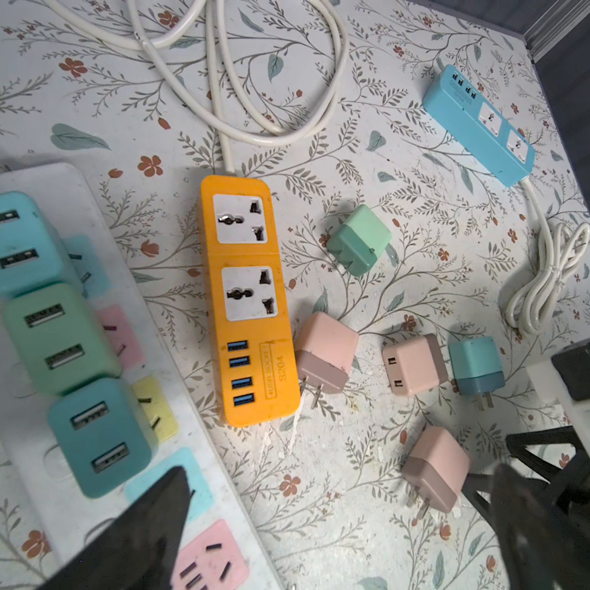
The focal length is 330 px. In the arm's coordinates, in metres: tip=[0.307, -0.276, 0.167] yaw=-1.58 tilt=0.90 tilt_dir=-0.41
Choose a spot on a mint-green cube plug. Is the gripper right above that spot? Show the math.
Mint-green cube plug: at (359, 240)
Spot straight below the gripper: (237, 445)
Error right in the picture ≈ 0.079 m
Error up in the picture ≈ 0.148 m
Picture right, in the arm's axes = (cos(yaw), sin(yaw)) = (cos(-1.58), sin(-1.58)) = (-0.009, -1.000)
Picture up, in the arm's axes = (-sin(yaw), cos(yaw)) = (1.000, -0.009)
Move = error right * picture right + error up * picture up = 0.079 * (-0.009, -1.000) + 0.148 * (1.000, -0.009) = (0.147, -0.080) m
Goal = tip + move = (0.307, -0.276) + (0.147, -0.080) = (0.454, -0.356) m
Distance to move = sqrt(0.147^2 + (-0.080)^2) = 0.167 m
Lined up (within 0.02 m)? 0.167 >= 0.02, so no
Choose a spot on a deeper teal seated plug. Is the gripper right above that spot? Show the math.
Deeper teal seated plug: at (99, 434)
Spot straight below the gripper: (237, 445)
Error right in the picture ≈ -0.070 m
Error up in the picture ≈ 0.010 m
Picture right, in the arm's axes = (cos(yaw), sin(yaw)) = (cos(-1.58), sin(-1.58)) = (-0.009, -1.000)
Picture up, in the arm's axes = (-sin(yaw), cos(yaw)) = (1.000, -0.009)
Move = error right * picture right + error up * picture up = -0.070 * (-0.009, -1.000) + 0.010 * (1.000, -0.009) = (0.011, 0.070) m
Goal = tip + move = (0.307, -0.276) + (0.011, 0.070) = (0.318, -0.206) m
Distance to move = sqrt(0.011^2 + 0.070^2) = 0.071 m
Lined up (within 0.02 m)? 0.071 >= 0.02, so no
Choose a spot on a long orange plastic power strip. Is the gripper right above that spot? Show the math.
Long orange plastic power strip: at (247, 301)
Spot straight below the gripper: (237, 445)
Error right in the picture ≈ -0.009 m (as if seen from straight overhead; perspective puts the point's pixel right of the landing spot)
Error up in the picture ≈ 0.084 m
Picture right, in the arm's axes = (cos(yaw), sin(yaw)) = (cos(-1.58), sin(-1.58)) = (-0.009, -1.000)
Picture up, in the arm's axes = (-sin(yaw), cos(yaw)) = (1.000, -0.009)
Move = error right * picture right + error up * picture up = -0.009 * (-0.009, -1.000) + 0.084 * (1.000, -0.009) = (0.084, 0.008) m
Goal = tip + move = (0.307, -0.276) + (0.084, 0.008) = (0.391, -0.268) m
Distance to move = sqrt(0.084^2 + 0.008^2) = 0.084 m
Lined up (within 0.02 m)? 0.084 >= 0.02, so no
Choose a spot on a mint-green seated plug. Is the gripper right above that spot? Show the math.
Mint-green seated plug: at (61, 337)
Spot straight below the gripper: (237, 445)
Error right in the picture ≈ -0.090 m
Error up in the picture ≈ 0.045 m
Picture right, in the arm's axes = (cos(yaw), sin(yaw)) = (cos(-1.58), sin(-1.58)) = (-0.009, -1.000)
Picture up, in the arm's axes = (-sin(yaw), cos(yaw)) = (1.000, -0.009)
Move = error right * picture right + error up * picture up = -0.090 * (-0.009, -1.000) + 0.045 * (1.000, -0.009) = (0.046, 0.090) m
Goal = tip + move = (0.307, -0.276) + (0.046, 0.090) = (0.353, -0.186) m
Distance to move = sqrt(0.046^2 + 0.090^2) = 0.101 m
Lined up (within 0.02 m)? 0.101 >= 0.02, so no
